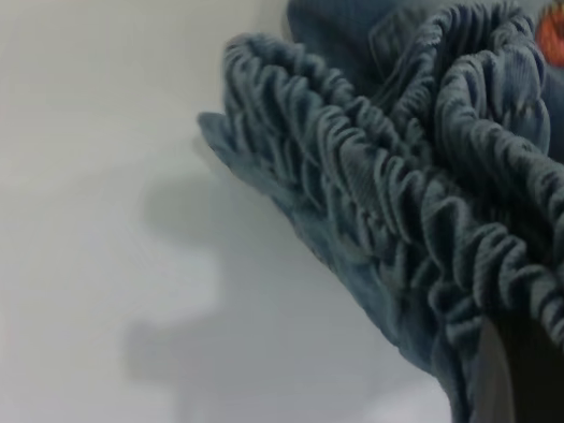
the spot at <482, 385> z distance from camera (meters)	0.102
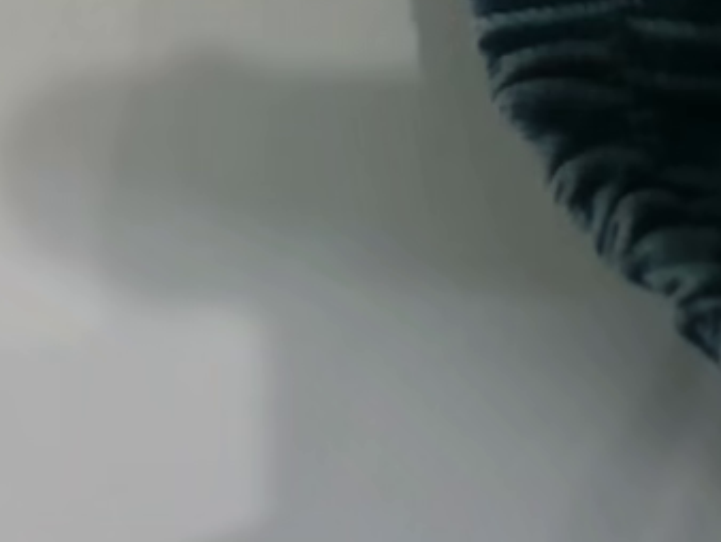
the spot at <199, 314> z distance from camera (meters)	0.180
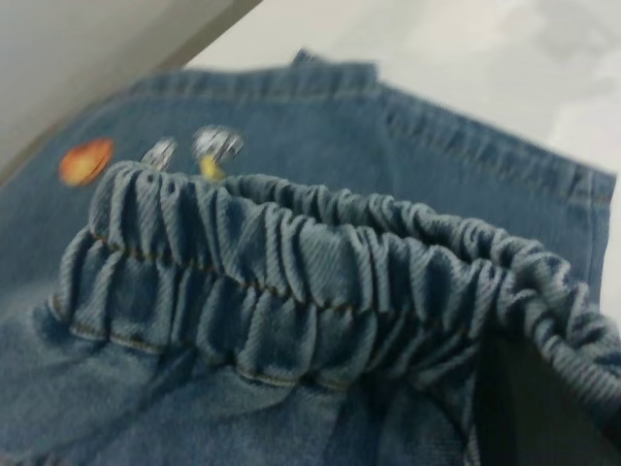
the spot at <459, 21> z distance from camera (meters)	0.361
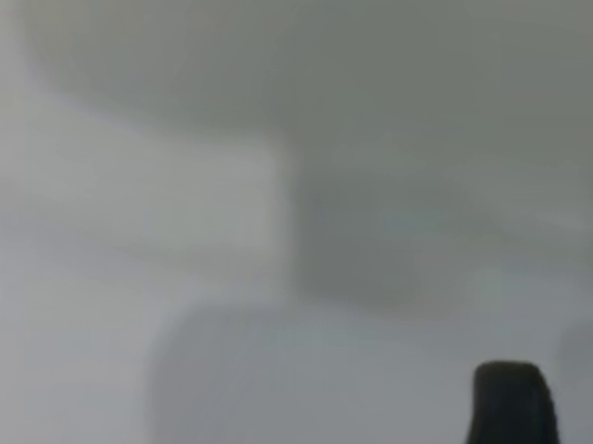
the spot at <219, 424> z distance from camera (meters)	0.151
